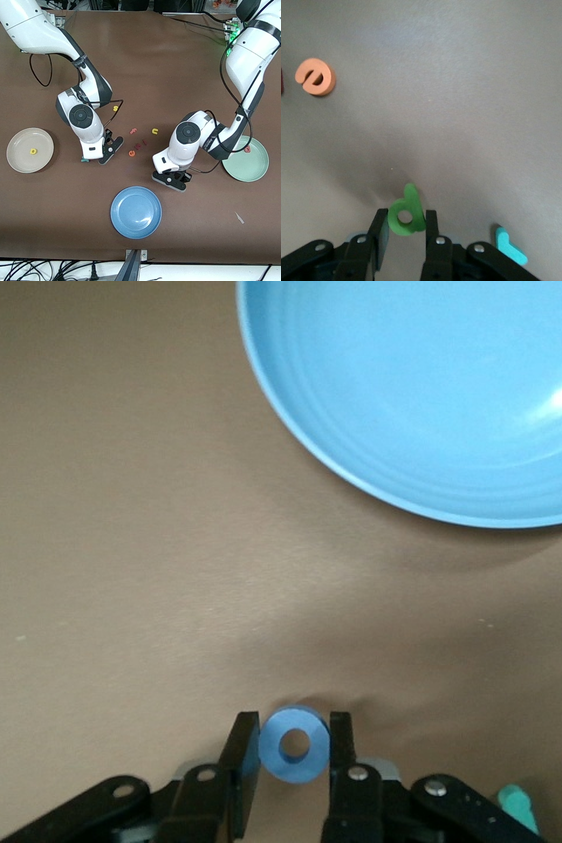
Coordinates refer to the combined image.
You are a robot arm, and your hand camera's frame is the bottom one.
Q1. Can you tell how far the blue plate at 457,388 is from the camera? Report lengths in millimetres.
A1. 184

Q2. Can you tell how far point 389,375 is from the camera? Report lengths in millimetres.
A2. 188

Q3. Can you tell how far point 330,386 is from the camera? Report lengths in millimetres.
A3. 187

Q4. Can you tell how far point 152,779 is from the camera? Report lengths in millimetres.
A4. 187

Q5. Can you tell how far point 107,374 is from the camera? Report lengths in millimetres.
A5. 210

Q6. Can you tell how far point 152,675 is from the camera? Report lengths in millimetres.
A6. 192

